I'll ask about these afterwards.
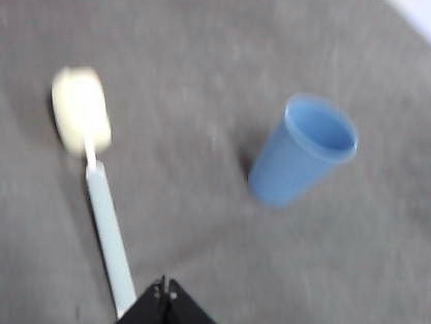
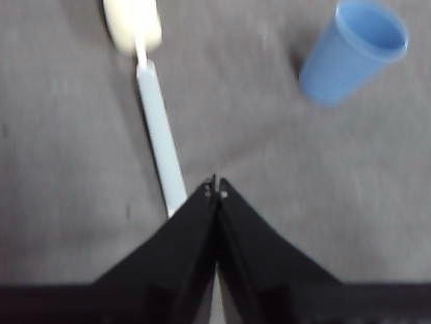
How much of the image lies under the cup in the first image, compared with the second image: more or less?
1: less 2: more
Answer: 1
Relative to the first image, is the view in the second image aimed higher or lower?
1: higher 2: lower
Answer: 2
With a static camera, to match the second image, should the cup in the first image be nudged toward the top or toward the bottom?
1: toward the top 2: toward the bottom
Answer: 1
